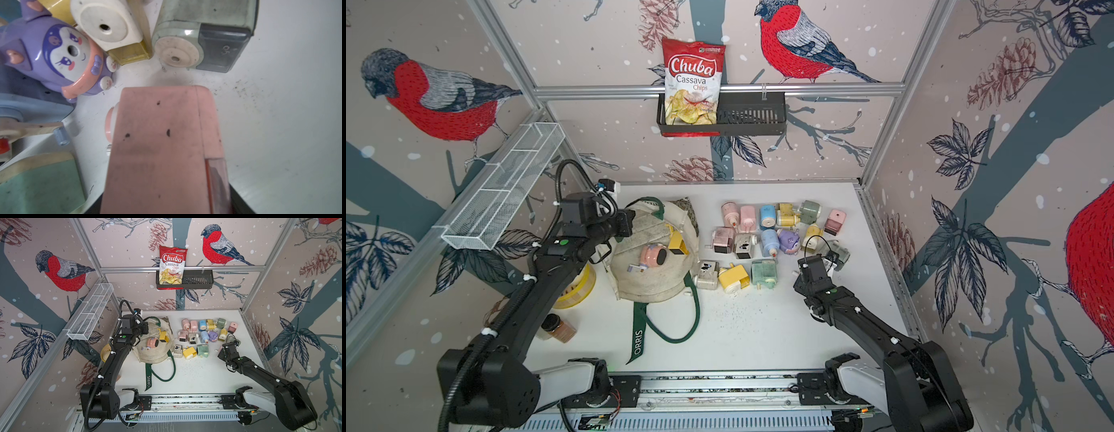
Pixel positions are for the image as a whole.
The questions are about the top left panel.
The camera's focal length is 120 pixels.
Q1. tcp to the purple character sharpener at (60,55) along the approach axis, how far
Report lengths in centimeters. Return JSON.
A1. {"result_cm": 4.7}

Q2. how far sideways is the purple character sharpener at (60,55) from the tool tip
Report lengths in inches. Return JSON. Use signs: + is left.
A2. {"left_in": 3.8}

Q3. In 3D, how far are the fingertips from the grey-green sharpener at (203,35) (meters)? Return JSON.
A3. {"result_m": 0.107}

